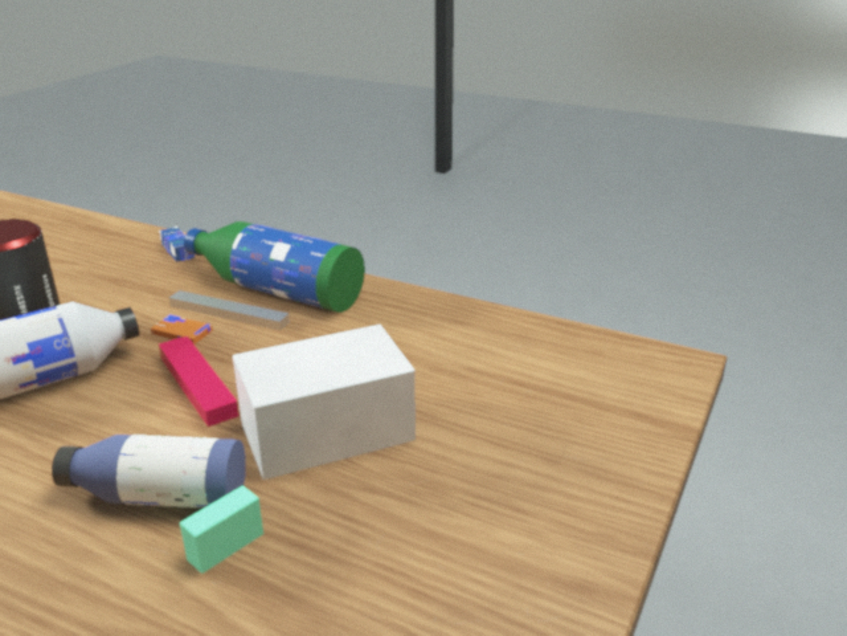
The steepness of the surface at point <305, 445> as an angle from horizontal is 90°.
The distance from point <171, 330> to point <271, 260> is 12 cm.
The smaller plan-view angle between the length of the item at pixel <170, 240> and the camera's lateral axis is 59°.
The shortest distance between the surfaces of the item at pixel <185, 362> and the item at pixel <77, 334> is 2 cm.
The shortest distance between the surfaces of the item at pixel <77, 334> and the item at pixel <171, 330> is 3 cm.
